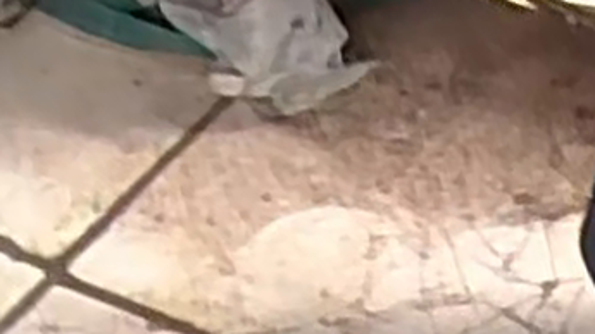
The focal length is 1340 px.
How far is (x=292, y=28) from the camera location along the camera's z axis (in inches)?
27.25

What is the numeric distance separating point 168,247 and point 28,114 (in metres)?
0.134

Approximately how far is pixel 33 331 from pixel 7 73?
0.202m

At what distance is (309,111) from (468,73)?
107 mm

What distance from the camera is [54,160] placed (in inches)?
27.71

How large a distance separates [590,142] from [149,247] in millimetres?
252

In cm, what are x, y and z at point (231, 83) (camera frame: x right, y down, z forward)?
(-3.4, -4.3, 69.2)

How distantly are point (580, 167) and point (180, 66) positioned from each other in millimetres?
233

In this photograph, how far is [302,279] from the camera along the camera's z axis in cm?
64.3

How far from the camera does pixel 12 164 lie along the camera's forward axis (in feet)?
2.304

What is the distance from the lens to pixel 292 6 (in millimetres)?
688

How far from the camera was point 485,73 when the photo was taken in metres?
0.786

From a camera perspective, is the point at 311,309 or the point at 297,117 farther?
the point at 297,117

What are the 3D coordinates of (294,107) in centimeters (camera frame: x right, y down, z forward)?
(-0.2, -3.2, 71.7)

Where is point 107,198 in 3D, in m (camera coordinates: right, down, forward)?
(-0.095, 0.016, 0.680)

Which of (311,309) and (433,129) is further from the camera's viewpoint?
(433,129)

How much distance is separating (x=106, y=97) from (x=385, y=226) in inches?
7.19

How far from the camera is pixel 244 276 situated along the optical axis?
64.4cm

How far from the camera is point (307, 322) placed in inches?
24.38

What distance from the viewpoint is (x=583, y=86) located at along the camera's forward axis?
30.48 inches
